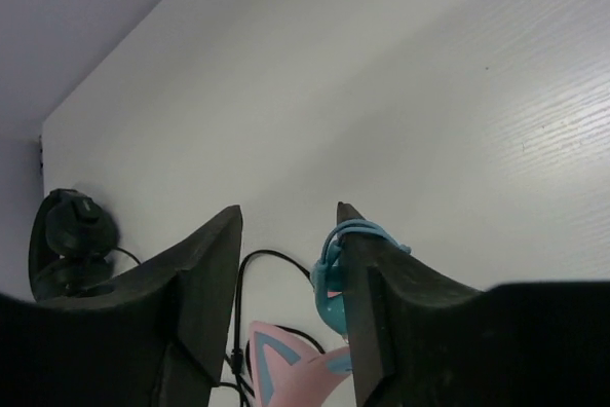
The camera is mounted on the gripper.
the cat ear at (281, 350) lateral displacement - Left by 0.5 centimeters
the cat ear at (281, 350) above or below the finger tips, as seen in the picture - Below
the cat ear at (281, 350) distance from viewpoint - 19.8 centimeters
